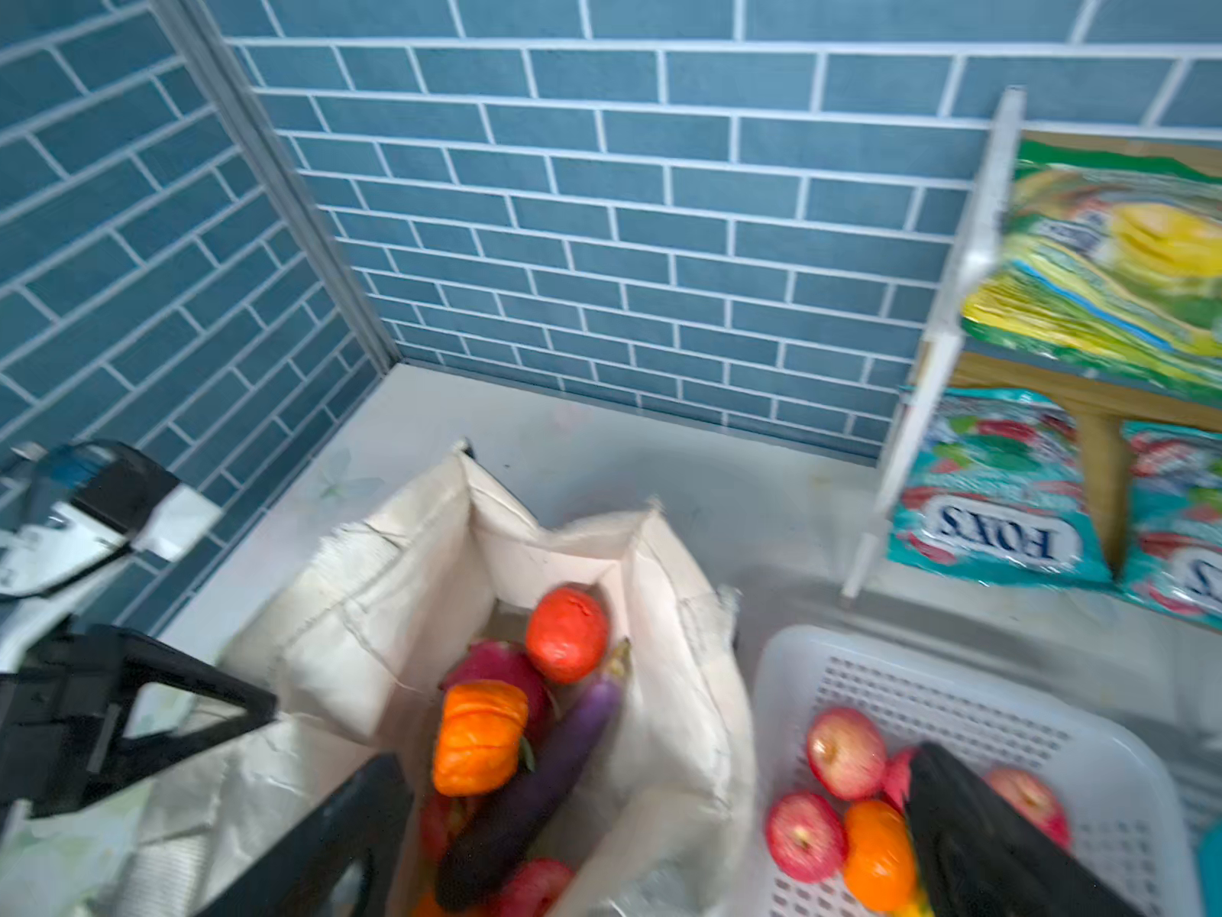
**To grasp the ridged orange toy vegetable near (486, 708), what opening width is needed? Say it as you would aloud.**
five centimetres

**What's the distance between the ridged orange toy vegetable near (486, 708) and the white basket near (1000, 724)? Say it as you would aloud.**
thirty-seven centimetres

